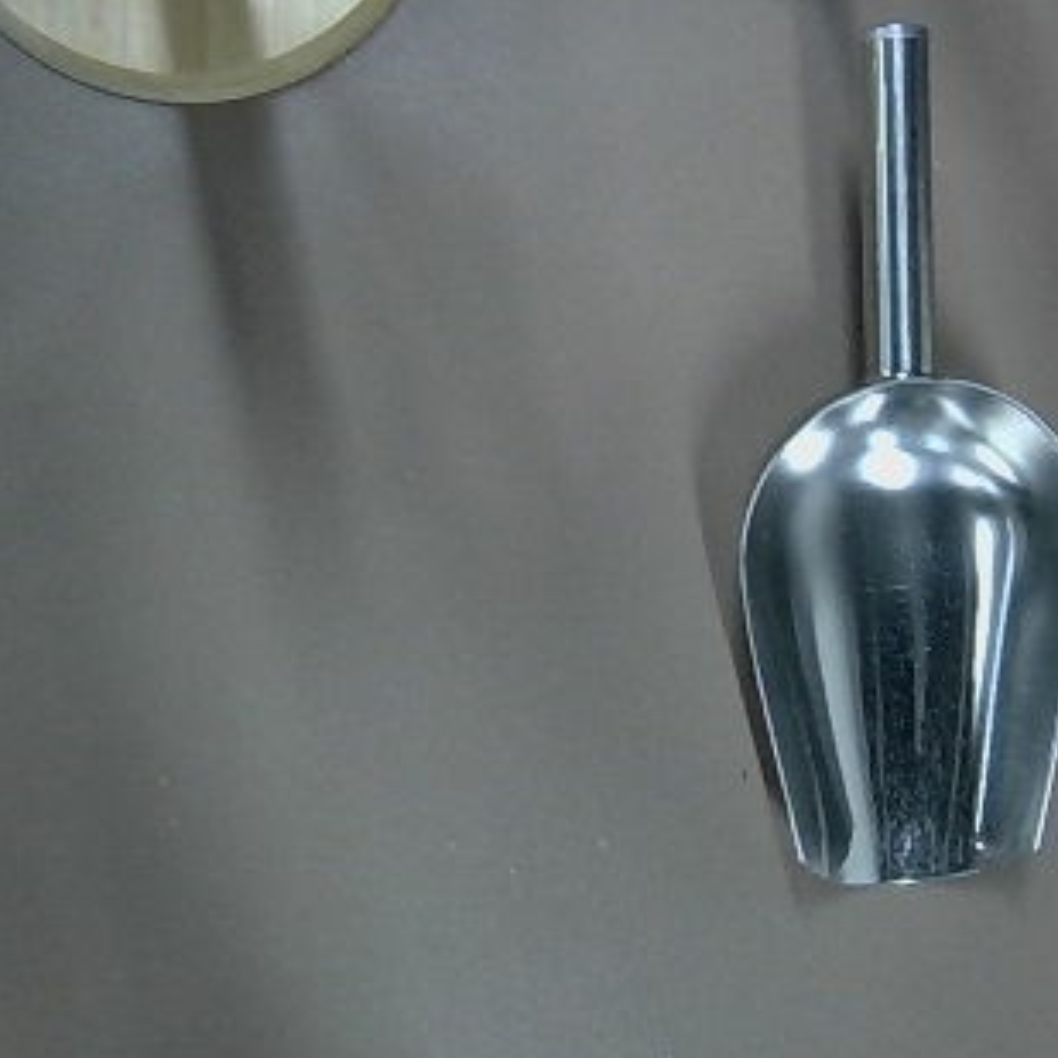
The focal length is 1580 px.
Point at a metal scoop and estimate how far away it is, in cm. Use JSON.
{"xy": [915, 532], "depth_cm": 43.4}
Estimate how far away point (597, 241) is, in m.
0.47
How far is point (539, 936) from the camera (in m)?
0.45
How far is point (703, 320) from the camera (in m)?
0.47
